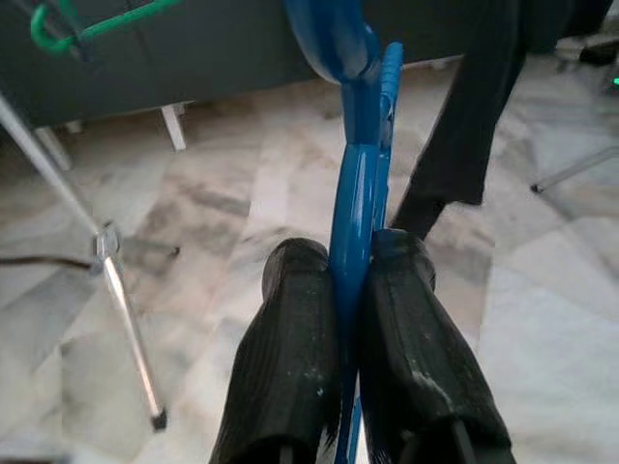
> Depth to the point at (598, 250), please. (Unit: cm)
Looks like 96.3 cm.
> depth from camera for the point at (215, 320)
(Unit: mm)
It's 895 mm away.
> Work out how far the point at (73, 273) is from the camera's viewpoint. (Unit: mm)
Looks like 1007 mm.
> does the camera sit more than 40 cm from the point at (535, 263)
Yes.
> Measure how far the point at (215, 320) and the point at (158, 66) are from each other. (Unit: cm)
They're about 67.9 cm apart.
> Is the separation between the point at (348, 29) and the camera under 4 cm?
No.
